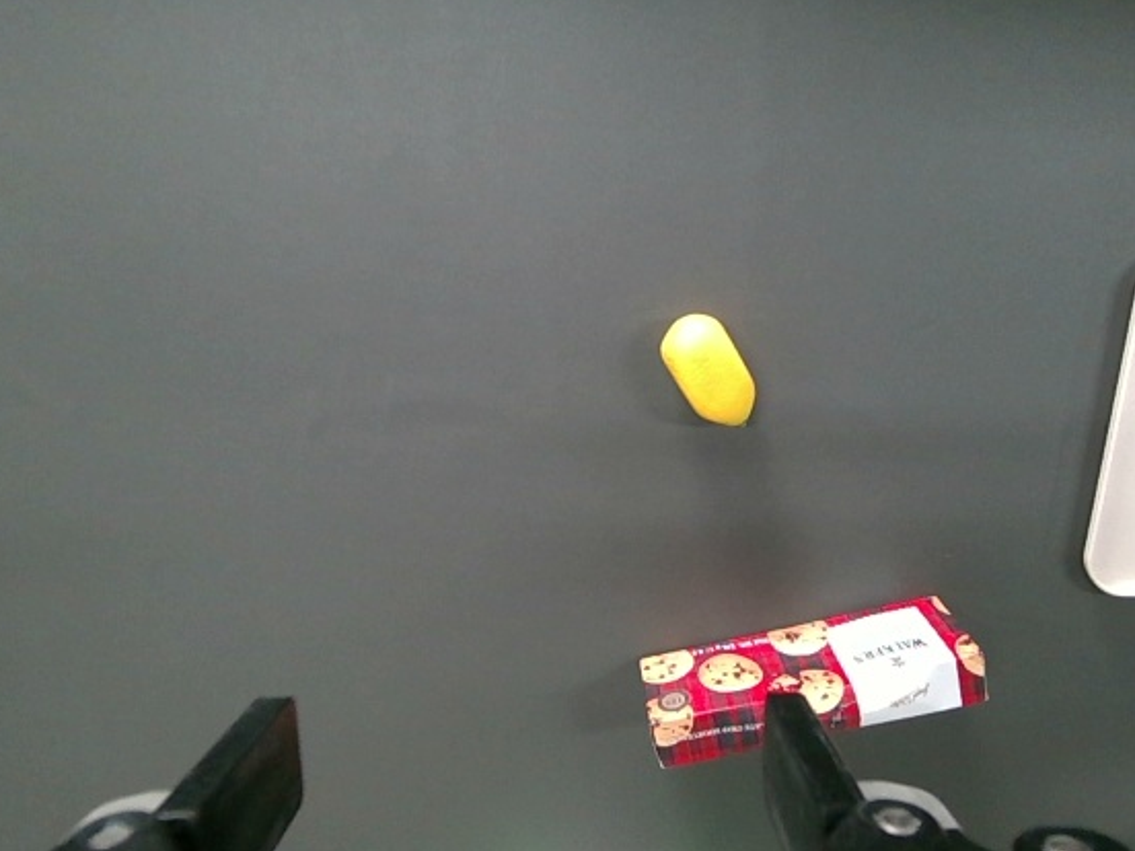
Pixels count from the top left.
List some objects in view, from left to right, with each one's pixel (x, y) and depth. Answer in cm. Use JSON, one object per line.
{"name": "yellow mango", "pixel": [698, 350], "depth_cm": 52.2}
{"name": "red cookie box", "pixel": [903, 658], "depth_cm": 55.2}

